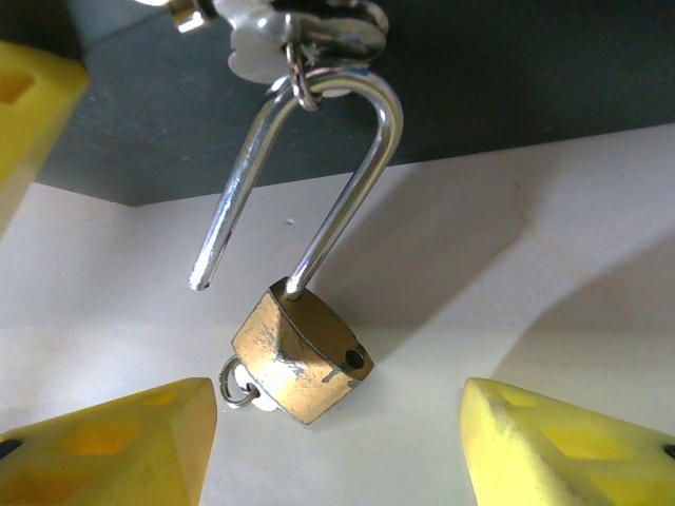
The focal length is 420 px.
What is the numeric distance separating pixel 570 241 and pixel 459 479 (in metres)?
0.059

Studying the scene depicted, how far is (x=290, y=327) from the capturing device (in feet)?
0.296

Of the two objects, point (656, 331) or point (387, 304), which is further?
point (387, 304)

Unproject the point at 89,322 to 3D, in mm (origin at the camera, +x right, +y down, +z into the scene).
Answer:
(-97, 27, 161)

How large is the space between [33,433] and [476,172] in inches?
4.05

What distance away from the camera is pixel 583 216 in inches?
3.50

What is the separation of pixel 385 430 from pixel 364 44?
8.6 centimetres

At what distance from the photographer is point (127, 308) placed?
0.152 meters

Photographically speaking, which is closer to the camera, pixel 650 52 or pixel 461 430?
pixel 650 52

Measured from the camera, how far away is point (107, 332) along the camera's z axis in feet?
0.511

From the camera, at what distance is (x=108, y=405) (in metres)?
0.078

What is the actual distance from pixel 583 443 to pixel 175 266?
0.411 feet

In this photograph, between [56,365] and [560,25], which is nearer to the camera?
[560,25]

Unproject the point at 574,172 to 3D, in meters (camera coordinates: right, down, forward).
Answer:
(0.053, -0.018, 0.091)

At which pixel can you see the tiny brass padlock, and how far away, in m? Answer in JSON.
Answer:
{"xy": [301, 364], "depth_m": 0.090}

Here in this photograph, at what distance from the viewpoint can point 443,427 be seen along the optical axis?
9.6cm

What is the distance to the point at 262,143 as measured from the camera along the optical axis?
68 mm

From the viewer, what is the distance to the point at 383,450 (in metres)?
0.102
